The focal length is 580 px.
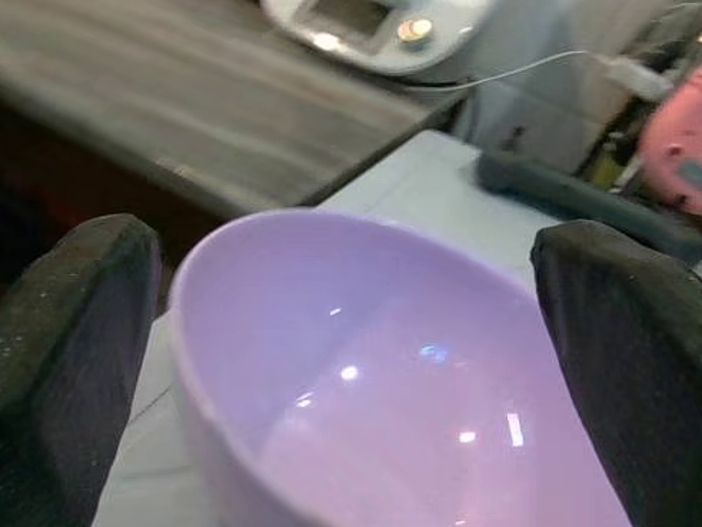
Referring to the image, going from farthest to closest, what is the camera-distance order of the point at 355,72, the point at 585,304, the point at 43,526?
the point at 355,72
the point at 585,304
the point at 43,526

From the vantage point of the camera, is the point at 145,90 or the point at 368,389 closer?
the point at 368,389

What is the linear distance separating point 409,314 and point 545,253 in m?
0.12

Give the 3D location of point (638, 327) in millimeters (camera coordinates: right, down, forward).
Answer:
(36, 8, 74)

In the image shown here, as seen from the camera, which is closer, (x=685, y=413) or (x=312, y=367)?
(x=685, y=413)

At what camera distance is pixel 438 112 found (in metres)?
0.71

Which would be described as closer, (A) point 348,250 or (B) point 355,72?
(A) point 348,250

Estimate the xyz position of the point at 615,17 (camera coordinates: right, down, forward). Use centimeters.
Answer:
(38.8, -36.2, 83.8)

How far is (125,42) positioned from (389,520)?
481 mm

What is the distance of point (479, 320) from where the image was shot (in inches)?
8.61

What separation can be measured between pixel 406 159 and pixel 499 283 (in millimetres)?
309

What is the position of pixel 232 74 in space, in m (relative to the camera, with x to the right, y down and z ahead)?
(-0.112, -0.178, 0.529)

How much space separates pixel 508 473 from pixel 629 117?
0.63 m

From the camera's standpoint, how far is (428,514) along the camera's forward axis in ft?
0.61

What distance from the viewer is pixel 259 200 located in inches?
13.57

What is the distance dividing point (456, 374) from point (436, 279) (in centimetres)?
3.6

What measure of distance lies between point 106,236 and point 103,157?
313mm

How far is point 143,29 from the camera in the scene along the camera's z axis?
0.56 metres

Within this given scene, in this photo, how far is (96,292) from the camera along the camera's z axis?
0.230 feet

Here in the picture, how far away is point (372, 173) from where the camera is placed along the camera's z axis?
0.45 metres

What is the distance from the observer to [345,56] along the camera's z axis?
0.68 m

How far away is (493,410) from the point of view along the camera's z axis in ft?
0.67

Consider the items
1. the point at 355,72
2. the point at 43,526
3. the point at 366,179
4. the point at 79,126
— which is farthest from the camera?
the point at 355,72
